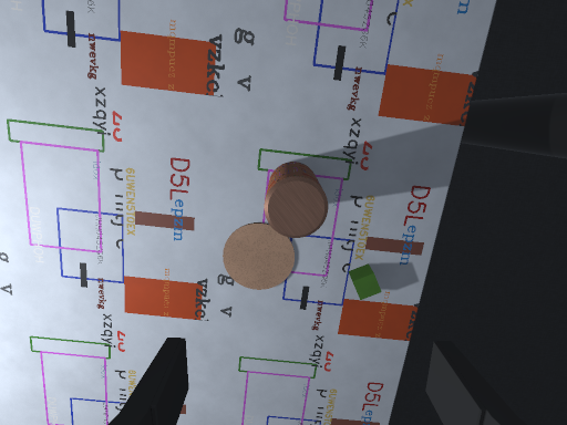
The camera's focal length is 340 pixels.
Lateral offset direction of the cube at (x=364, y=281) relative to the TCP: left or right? right
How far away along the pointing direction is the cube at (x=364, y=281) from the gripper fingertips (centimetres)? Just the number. 33.4
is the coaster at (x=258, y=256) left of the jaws yep
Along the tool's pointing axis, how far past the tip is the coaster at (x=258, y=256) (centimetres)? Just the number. 36.2
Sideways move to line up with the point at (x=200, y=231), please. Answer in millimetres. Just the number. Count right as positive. -122
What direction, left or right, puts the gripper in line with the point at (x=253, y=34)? left
